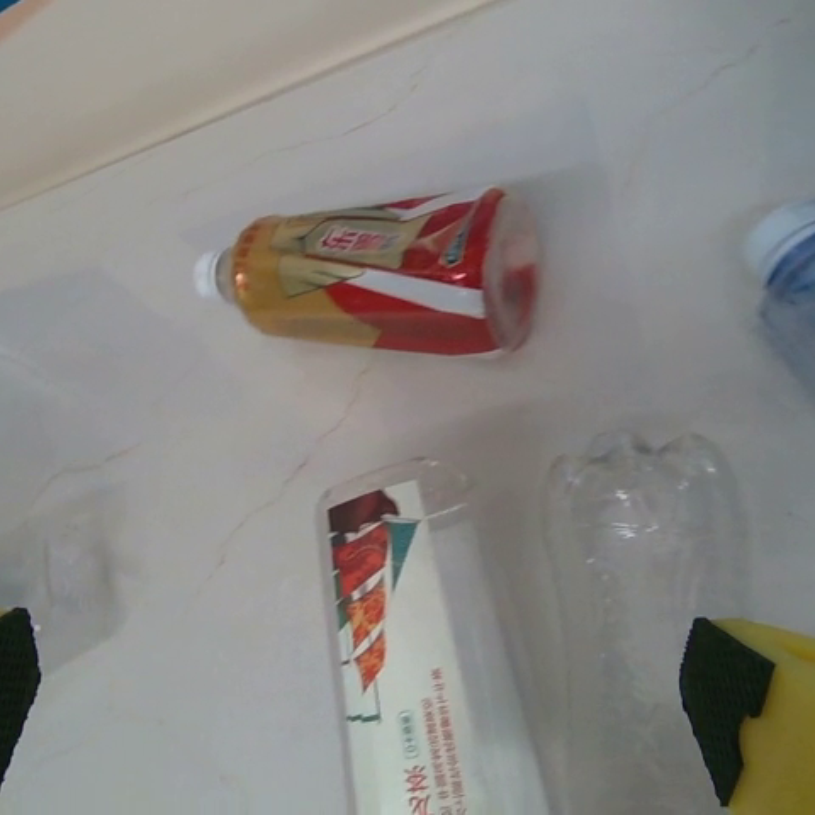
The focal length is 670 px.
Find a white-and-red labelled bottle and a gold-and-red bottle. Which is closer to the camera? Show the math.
White-and-red labelled bottle: at (404, 663), depth ≈ 20.5 cm
Gold-and-red bottle: at (379, 270), depth ≈ 28.4 cm
Comparison: 20.5 < 28.4
Answer: white-and-red labelled bottle
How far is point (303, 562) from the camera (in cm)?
31.4
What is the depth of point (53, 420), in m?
0.454
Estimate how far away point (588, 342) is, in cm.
29.6
